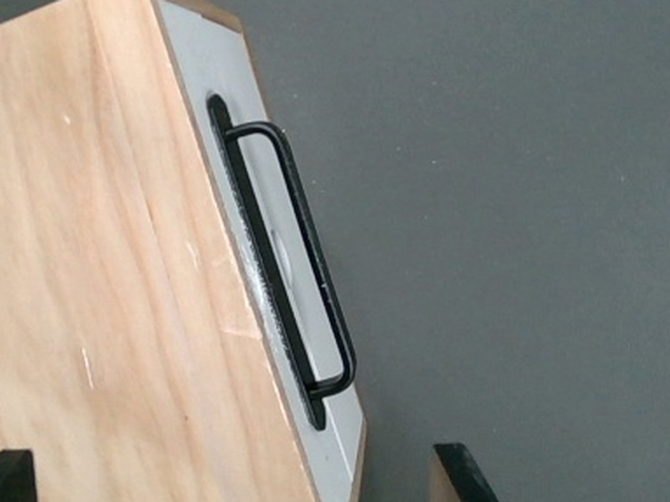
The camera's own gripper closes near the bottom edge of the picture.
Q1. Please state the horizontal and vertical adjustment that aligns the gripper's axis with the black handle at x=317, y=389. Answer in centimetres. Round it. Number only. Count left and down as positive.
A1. (-3, 5)

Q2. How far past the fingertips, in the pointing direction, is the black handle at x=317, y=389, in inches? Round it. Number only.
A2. 9

